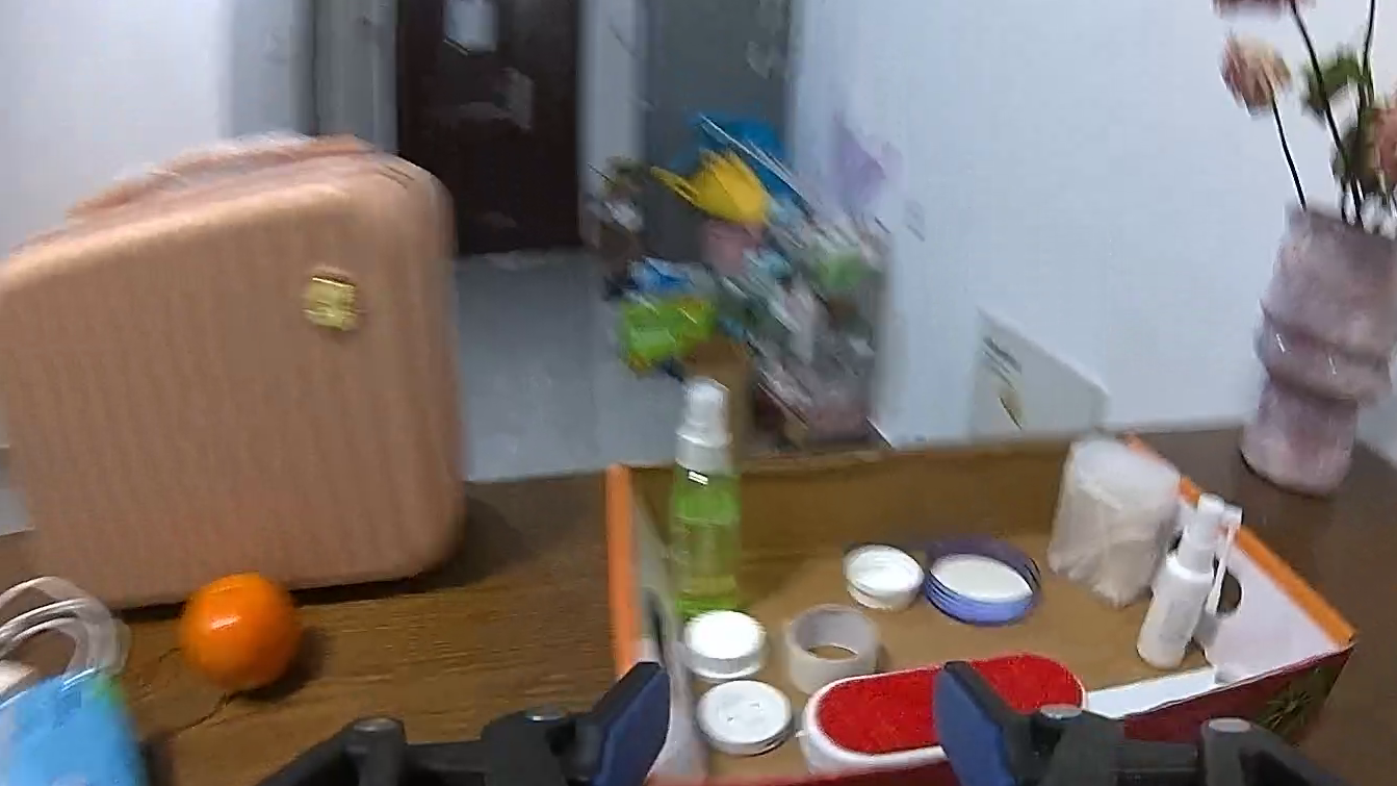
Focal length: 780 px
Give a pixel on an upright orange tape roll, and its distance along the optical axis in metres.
not visible
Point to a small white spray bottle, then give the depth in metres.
(x=1183, y=593), 0.365 m
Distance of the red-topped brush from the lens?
about 0.321 m
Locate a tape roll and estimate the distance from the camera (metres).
(x=831, y=645), 0.386 m
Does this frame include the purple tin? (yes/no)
yes
